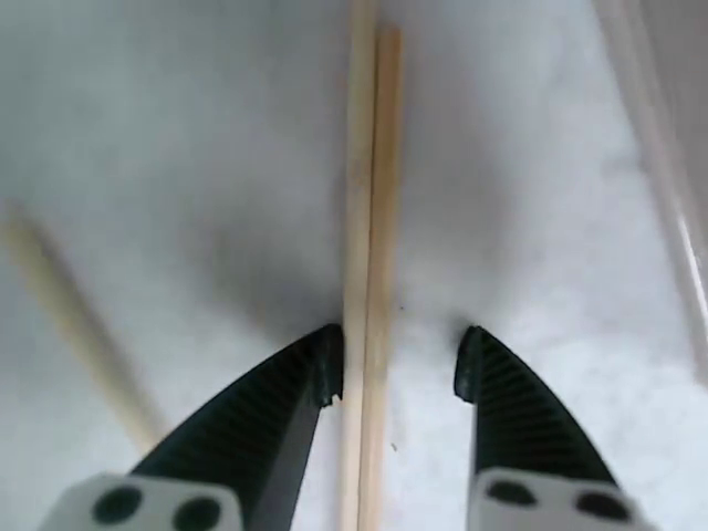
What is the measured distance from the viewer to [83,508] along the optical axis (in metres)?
0.073

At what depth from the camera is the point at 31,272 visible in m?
0.125

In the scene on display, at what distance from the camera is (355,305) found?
132mm

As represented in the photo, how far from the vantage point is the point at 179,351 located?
135mm

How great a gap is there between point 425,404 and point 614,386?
5.4 cm

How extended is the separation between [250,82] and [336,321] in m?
0.064

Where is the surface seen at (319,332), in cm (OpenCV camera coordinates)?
(-1.1, 1.7, 12.7)

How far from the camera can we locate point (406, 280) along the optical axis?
13.0cm

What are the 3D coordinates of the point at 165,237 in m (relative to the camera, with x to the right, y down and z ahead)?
(-0.049, -0.007, 0.125)

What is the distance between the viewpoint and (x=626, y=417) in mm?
146

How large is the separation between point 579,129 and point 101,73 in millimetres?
111

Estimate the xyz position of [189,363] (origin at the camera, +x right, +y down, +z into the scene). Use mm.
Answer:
(-47, 27, 136)

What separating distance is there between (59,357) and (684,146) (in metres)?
0.167

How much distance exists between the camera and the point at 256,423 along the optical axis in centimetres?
9.6

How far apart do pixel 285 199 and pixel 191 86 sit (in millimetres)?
33

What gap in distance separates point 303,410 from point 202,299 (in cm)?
4.4

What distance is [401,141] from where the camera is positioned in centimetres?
11.9

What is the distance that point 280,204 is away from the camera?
12.4 centimetres
